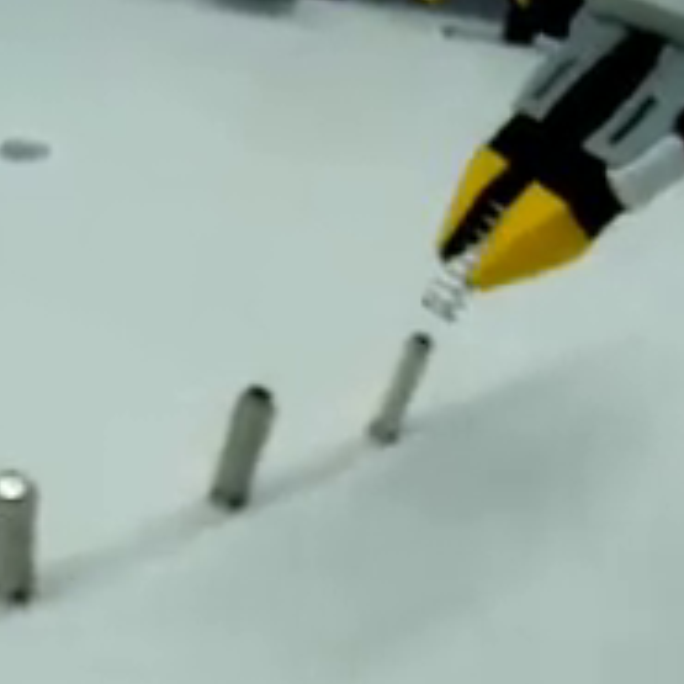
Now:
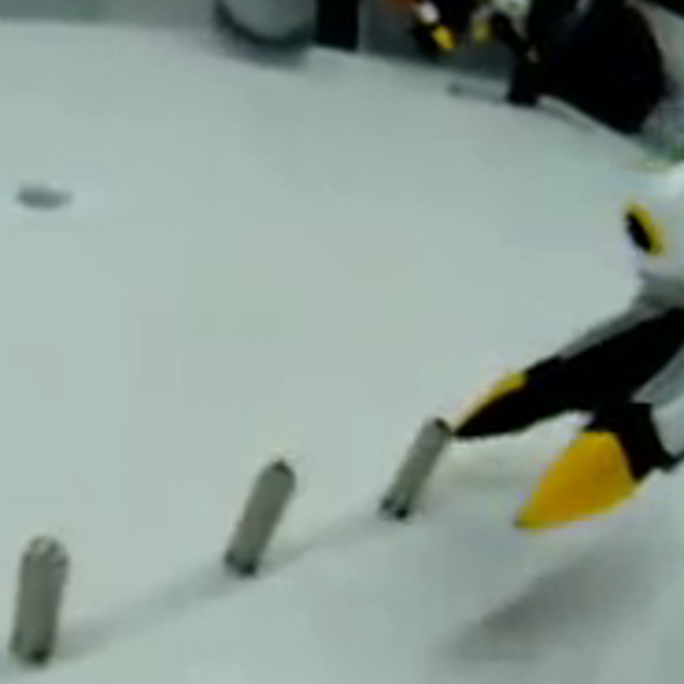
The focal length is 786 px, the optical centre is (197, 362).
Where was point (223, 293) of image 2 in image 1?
[206, 234]
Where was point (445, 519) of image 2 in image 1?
[434, 440]
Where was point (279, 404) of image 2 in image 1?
[263, 340]
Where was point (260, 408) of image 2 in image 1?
[244, 344]
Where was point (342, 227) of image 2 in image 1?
[329, 166]
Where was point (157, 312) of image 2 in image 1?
[138, 255]
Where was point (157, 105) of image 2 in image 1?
[140, 58]
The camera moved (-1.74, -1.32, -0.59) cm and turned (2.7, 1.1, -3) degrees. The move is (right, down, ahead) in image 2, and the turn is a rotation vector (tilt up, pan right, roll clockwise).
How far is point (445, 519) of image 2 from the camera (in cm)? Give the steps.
Same point in image 1: (434, 440)
Lens distortion: too large to triangulate
Depth ≈ 37.8 cm
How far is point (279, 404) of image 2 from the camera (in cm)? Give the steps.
Same point in image 1: (263, 340)
Lens distortion: small
Without the rotation = (263, 340) rotated by (-2.7, -1.1, 3) degrees = (248, 380)
Shift in x = 248 − 279 = -31 px
Pixels from centre = 248 − 197 = 51 px
Depth = (focal length × move right − pixels from centre × move ahead) / shift = (786 × (-1.74) − 51 × (-0.59)) / (-31) = (-1367.64 − (-30.09)) / (-31) = -1337.55 / (-31) = 43.1 cm
